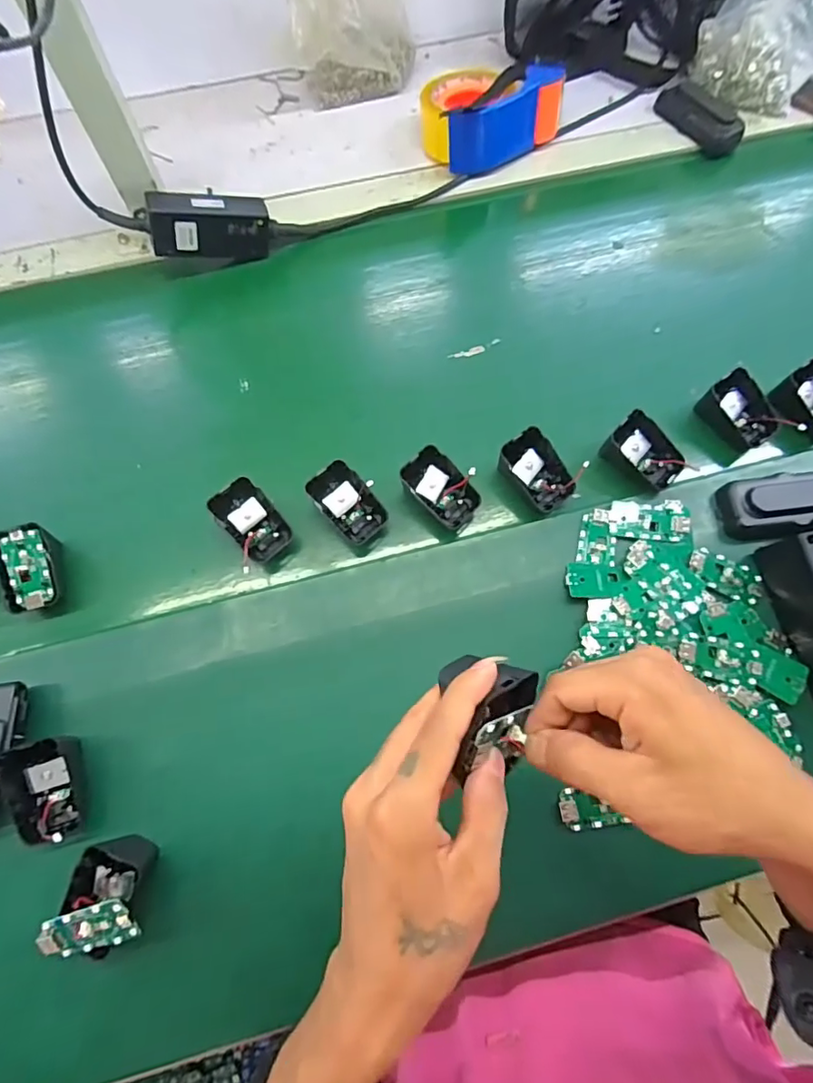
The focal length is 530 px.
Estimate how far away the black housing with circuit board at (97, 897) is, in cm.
35.7
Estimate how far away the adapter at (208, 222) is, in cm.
54.4
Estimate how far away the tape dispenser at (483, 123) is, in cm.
60.6
